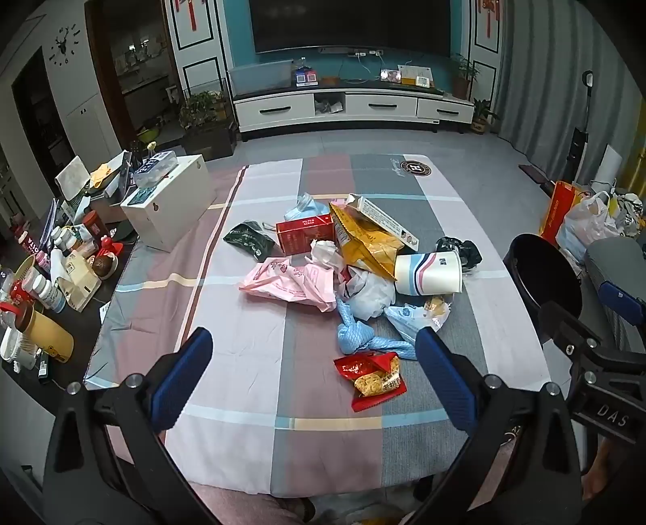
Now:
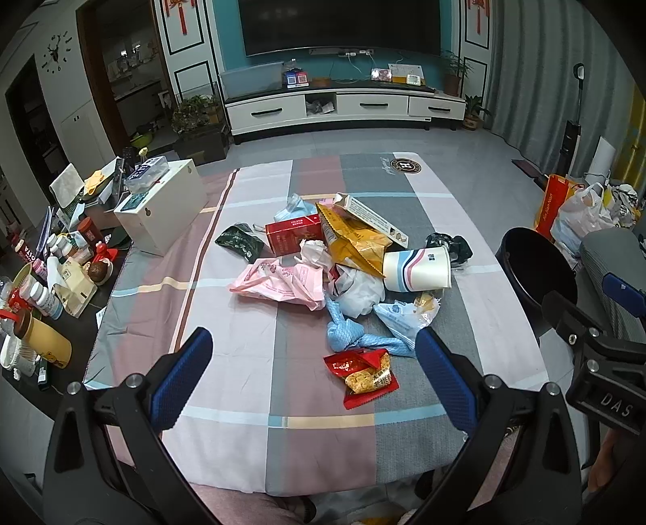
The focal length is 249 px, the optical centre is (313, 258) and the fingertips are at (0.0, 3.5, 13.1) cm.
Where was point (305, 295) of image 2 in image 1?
[316, 295]
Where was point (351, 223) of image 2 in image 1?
[363, 225]
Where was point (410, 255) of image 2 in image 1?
[422, 258]
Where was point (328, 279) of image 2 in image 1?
[338, 280]
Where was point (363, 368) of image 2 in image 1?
[372, 371]
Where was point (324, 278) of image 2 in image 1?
[334, 279]
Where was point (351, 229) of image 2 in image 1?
[363, 231]
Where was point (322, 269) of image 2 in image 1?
[333, 270]
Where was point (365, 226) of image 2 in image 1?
[377, 228]
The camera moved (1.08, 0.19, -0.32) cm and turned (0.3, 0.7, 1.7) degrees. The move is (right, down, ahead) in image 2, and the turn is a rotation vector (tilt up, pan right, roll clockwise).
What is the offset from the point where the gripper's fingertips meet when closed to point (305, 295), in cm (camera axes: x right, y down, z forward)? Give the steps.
Same point in image 1: (316, 295)
Lens distortion: small
With the camera's turn undone = (316, 295) rotated by (-0.3, -0.7, -1.7) degrees = (314, 296)
Disparity in x = 314 − 305 = 9 px, too small to triangulate
Depth ≈ 29.6 cm
Right of the camera = (x − centre x) × depth / focal length = (305 − 313) × 29.6 / 249 = -1.0 cm
Down from the camera = (y − centre y) × depth / focal length = (295 − 258) × 29.6 / 249 = 4.4 cm
Offset = (right, down, depth) − fingertips = (-1.0, 4.4, 29.6) − (0.0, 3.5, 13.1) = (-1.0, 0.9, 16.5) cm
Between the fingers? no
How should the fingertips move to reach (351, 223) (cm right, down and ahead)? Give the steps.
Same point in image 1: (363, 225)
Lens distortion: small
With the camera's turn undone = (363, 225) rotated by (-0.3, -0.7, -1.7) degrees = (359, 225)
Disparity in x = 359 − 351 = 8 px, too small to triangulate
Depth ≈ 34.4 cm
Right of the camera = (x − centre x) × depth / focal length = (351 − 313) × 34.4 / 249 = 5.2 cm
Down from the camera = (y − centre y) × depth / focal length = (223 − 258) × 34.4 / 249 = -4.8 cm
Offset = (right, down, depth) − fingertips = (5.2, -4.8, 34.4) − (0.0, 3.5, 13.1) = (5.2, -8.3, 21.3) cm
Between the fingers? no
